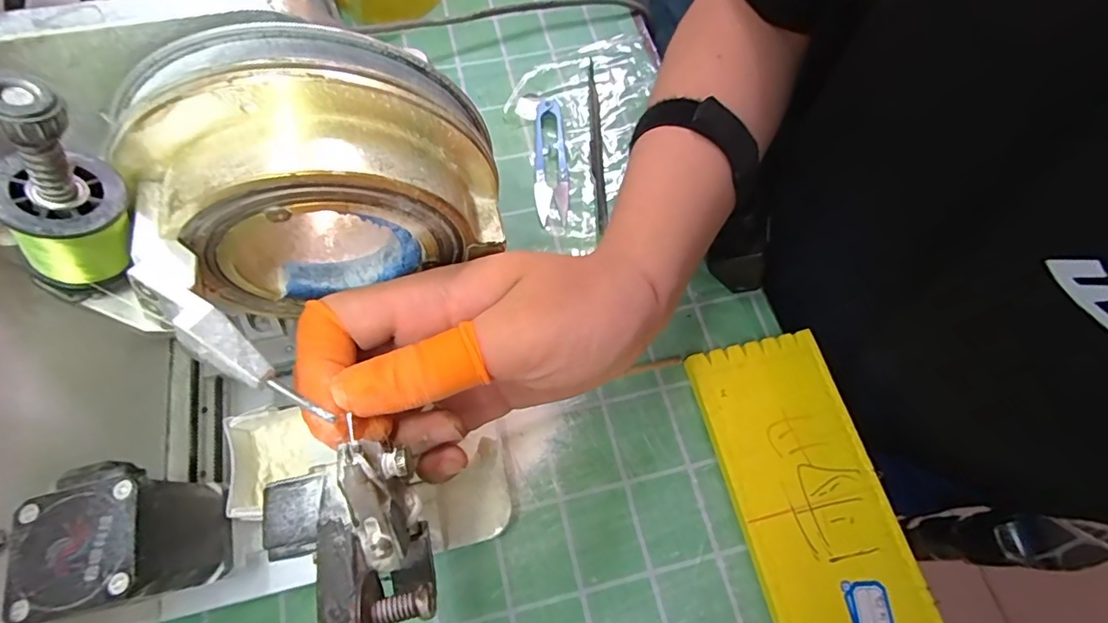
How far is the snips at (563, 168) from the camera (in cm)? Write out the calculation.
Opposite edges: (544, 98), (548, 226)
Real size across the line of sight ~ 9.3 cm
Size in the image = sqrt((548 - 544)**2 + (226 - 98)**2) = 128 px
Focal length ~ 510 px
Depth = focal length * real size / size in the image = 510 * 9.3 / 128 = 37.1 cm
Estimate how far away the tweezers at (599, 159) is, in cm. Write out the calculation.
Opposite edges: (590, 60), (602, 234)
Real size across the line of sight ~ 12.9 cm
Size in the image = sqrt((602 - 590)**2 + (234 - 60)**2) = 174 px
Depth = focal length * real size / size in the image = 510 * 12.9 / 174 = 37.8 cm
